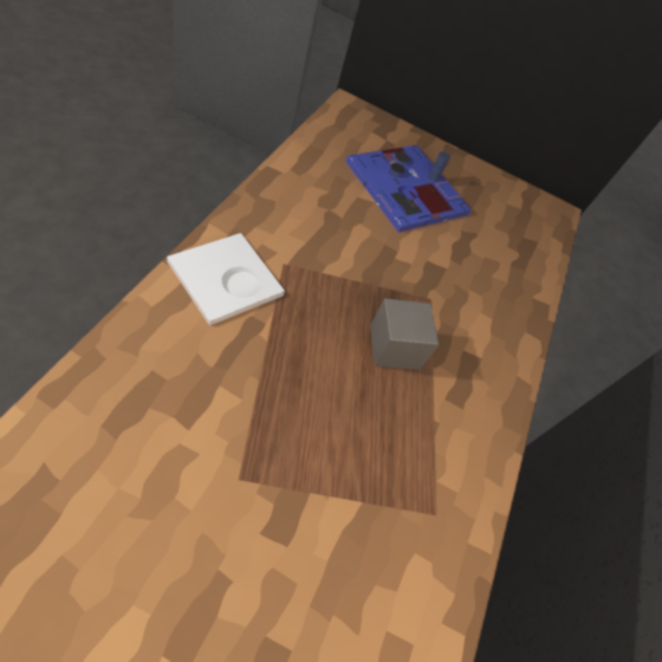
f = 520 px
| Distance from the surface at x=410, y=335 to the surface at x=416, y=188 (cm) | 33.8 centimetres |
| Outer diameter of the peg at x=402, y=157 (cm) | 2.7 centimetres |
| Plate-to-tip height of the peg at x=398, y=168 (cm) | 1.0 centimetres |
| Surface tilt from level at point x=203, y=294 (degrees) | 0° |
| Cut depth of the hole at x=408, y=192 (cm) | 0.8 centimetres |
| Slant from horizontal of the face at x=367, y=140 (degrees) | 0° |
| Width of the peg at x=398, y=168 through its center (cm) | 2.5 centimetres |
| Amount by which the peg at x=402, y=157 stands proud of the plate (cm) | 0.7 centimetres |
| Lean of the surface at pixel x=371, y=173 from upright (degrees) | 89° |
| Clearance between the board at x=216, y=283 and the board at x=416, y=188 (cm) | 22.7 centimetres |
